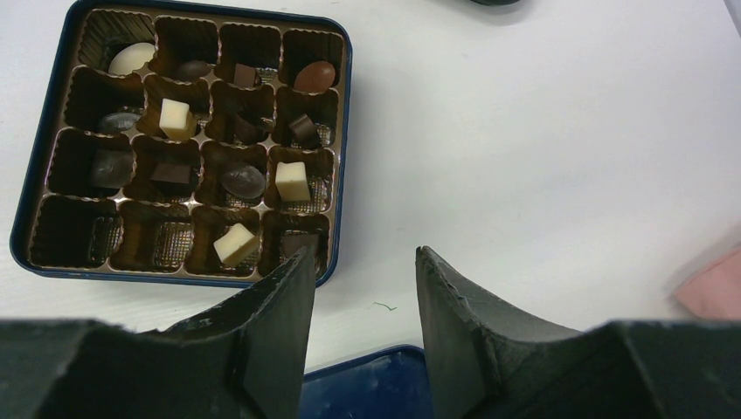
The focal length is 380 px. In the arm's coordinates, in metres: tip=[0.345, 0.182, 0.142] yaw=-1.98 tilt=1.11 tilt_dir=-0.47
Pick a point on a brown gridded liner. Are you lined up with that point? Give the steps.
Brown gridded liner: at (129, 230)
Going straight down, the gripper lands at: (345, 272)
Error right in the picture ~ -0.140 m
Error up in the picture ~ 0.023 m
Picture right, in the arm's axes = (cos(yaw), sin(yaw)) = (cos(-1.98), sin(-1.98)) = (-0.398, -0.917)
Picture up, in the arm's axes = (-sin(yaw), cos(yaw)) = (0.917, -0.398)
Move = error right * picture right + error up * picture up = -0.140 * (-0.398, -0.917) + 0.023 * (0.917, -0.398) = (0.077, 0.119) m
Target = tip + move = (0.345, 0.182) + (0.077, 0.119) = (0.422, 0.301) m
Length of the move = sqrt(0.077**2 + 0.119**2) = 0.142 m
Lined up (within 0.02 m)? 0.142 >= 0.02, so no
